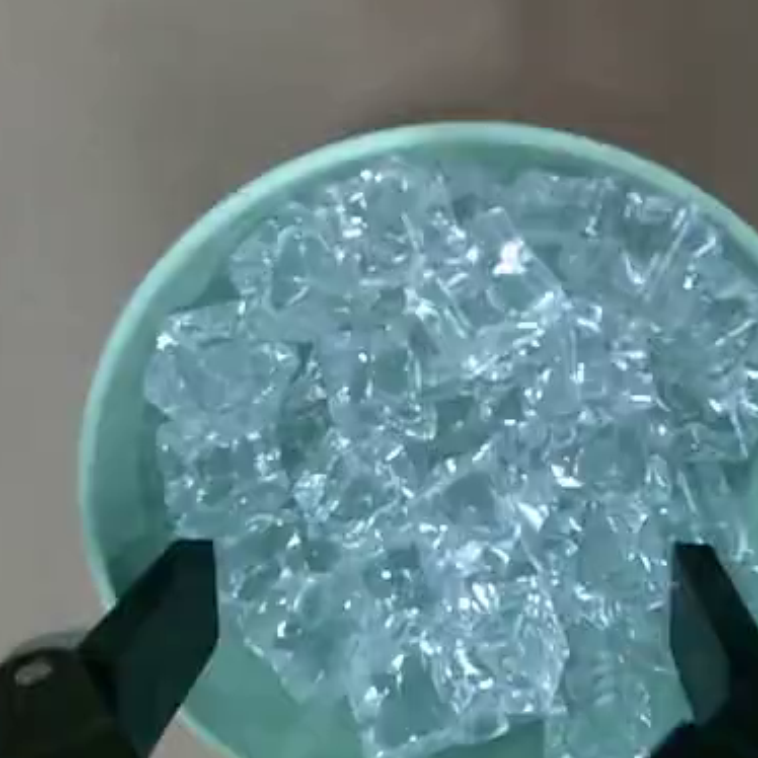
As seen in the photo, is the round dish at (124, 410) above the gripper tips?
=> yes
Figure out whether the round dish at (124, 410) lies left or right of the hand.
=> left
